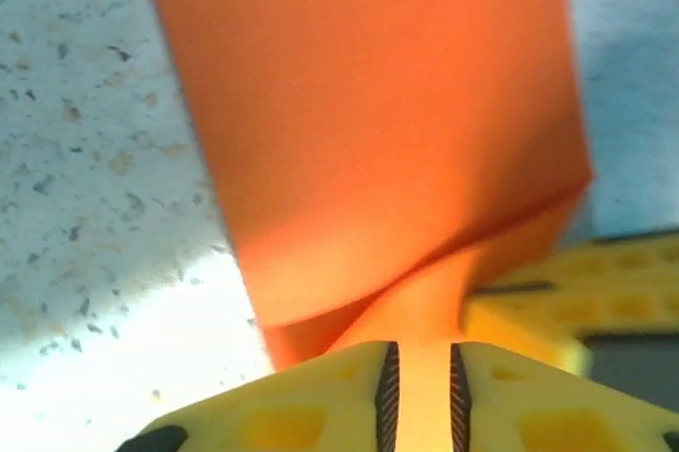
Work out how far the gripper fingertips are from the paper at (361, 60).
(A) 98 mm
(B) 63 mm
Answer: B
